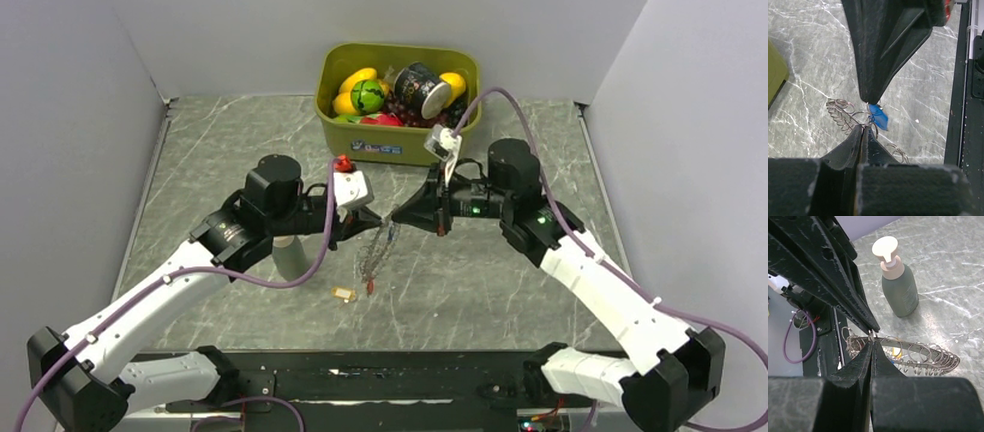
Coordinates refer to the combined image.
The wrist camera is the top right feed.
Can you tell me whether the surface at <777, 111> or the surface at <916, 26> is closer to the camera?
That would be the surface at <916, 26>.
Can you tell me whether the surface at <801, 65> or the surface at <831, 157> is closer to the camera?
That would be the surface at <831, 157>.
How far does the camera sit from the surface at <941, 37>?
Maybe 52.7 centimetres.
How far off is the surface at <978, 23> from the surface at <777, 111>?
Roughly 63.4 centimetres.
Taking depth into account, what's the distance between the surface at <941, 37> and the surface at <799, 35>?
Somewhere around 45.2 centimetres.
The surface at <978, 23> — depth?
53.3 centimetres, roughly.
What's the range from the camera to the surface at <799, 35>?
Around 57.1 centimetres.
